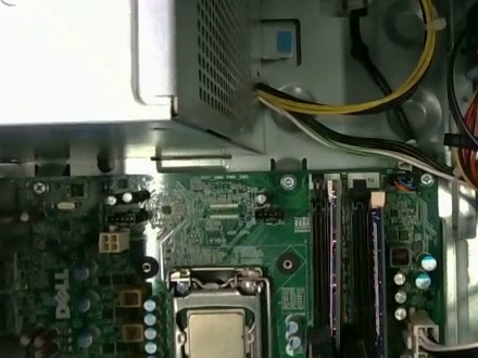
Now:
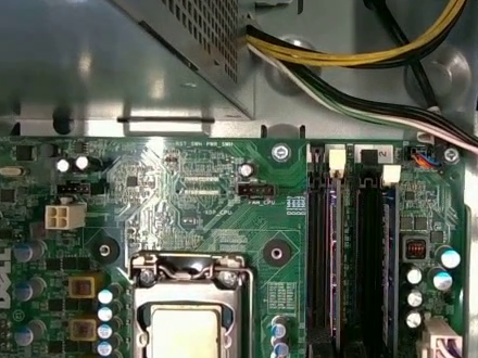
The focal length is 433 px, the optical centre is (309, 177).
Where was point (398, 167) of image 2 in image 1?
[382, 193]
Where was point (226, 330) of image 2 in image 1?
[249, 328]
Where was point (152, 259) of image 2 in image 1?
[186, 273]
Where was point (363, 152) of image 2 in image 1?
[355, 181]
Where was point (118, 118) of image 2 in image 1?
[152, 157]
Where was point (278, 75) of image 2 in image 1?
[283, 117]
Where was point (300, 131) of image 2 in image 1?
[302, 163]
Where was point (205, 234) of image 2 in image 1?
[229, 251]
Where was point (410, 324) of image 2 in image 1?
[397, 318]
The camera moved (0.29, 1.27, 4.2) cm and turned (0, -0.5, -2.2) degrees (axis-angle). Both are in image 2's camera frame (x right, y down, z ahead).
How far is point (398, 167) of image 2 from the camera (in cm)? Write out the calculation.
In image 1: (382, 193)
Lens distortion: small
Corrected for the turn = (382, 193) rotated by (0, 0.5, 2.2) degrees = (385, 196)
Parallax in y = 196 - 167 = 29 px
Pixels from centre = 196 - 177 = 19 px
Depth = (focal length × move down - pixels from centre × move ahead) / parallax = (433 × 1.27 - 19 × 4.2) / 29 = (549.91 - 79.8) / 29 = 470.11 / 29 = 16.2 cm
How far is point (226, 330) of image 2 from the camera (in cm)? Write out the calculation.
In image 1: (249, 328)
Lens distortion: small
Corrected for the turn = (249, 328) rotated by (0, 0.5, 2.2) degrees = (247, 325)
Parallax in x = 247 - 226 = 21 px
Pixels from centre = 247 - 309 = -62 px
Depth = (focal length × move right - pixels from centre × move ahead) / parallax = (433 × 0.29 - (-62) × 4.2) / 21 = (125.57 - (-260.4)) / 21 = 385.97 / 21 = 18.4 cm
